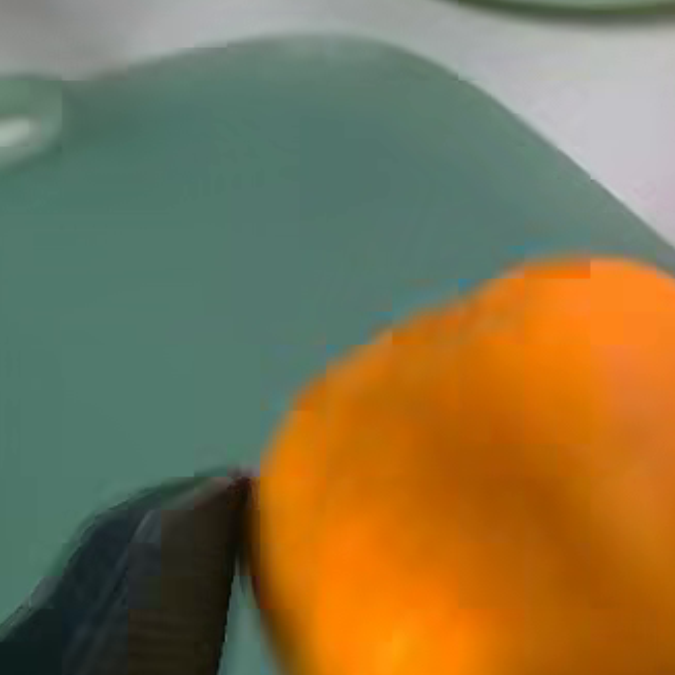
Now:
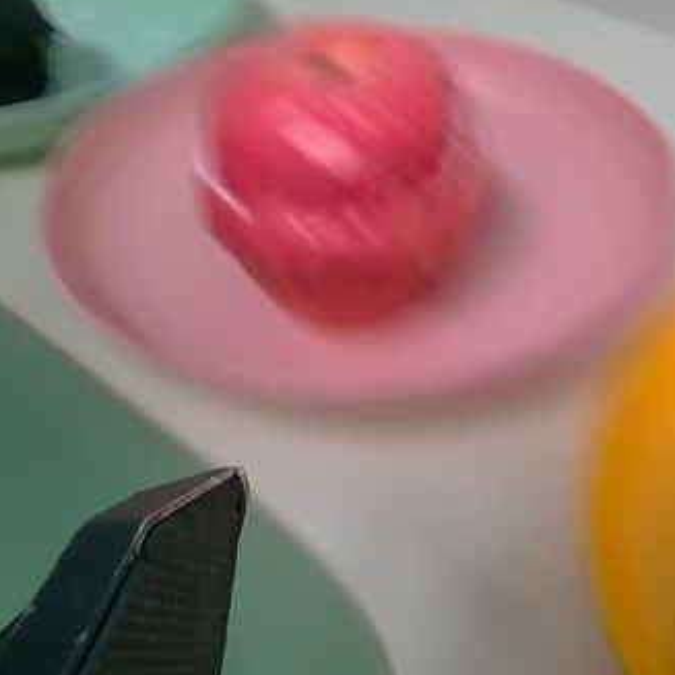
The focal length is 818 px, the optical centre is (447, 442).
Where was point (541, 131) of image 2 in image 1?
out of view
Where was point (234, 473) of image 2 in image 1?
on the gripper
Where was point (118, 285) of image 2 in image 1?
out of view
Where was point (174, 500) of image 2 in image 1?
on the gripper
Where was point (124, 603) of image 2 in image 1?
on the gripper
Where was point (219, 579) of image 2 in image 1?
on the gripper
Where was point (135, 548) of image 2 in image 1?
on the gripper
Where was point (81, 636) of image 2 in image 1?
on the gripper
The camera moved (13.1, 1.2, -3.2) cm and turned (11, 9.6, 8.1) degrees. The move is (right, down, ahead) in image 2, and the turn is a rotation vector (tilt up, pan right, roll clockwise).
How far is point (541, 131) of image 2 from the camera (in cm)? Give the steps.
Same point in image 1: out of view, so can't triangulate
Depth ≈ 28.6 cm
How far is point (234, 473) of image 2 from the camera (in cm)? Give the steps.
Same point in image 1: it moves with the camera, so can't triangulate
Depth ≈ 9.8 cm
